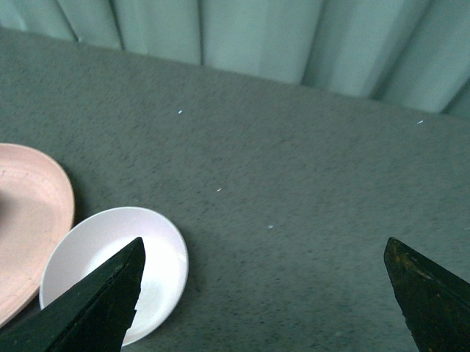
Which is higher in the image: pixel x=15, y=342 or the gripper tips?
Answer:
The gripper tips.
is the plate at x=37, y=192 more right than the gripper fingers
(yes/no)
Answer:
No.
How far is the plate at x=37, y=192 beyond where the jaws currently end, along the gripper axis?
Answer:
209 millimeters.
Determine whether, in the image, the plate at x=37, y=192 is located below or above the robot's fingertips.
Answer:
Above.
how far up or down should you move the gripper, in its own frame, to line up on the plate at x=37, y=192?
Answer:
113 millimeters down.
